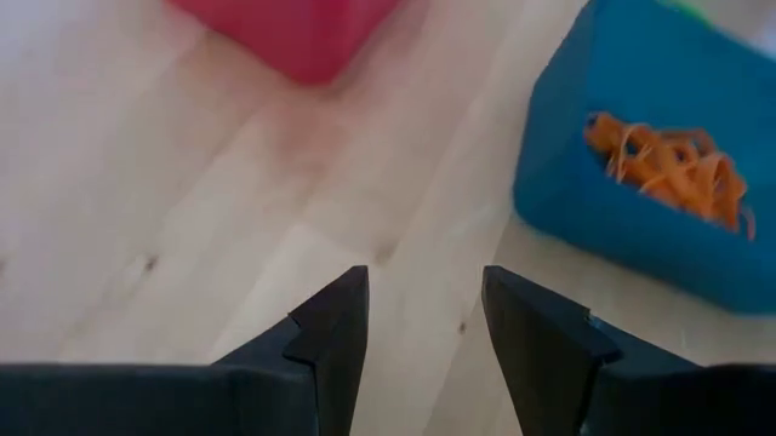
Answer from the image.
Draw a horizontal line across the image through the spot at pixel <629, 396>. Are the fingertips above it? yes
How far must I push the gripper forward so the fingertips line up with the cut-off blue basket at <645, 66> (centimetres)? 15.4 centimetres
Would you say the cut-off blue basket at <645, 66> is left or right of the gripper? right
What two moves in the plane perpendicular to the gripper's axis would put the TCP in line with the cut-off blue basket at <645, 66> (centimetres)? right 14.1 centimetres, then up 6.4 centimetres
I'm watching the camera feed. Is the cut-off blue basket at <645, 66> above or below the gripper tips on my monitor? above
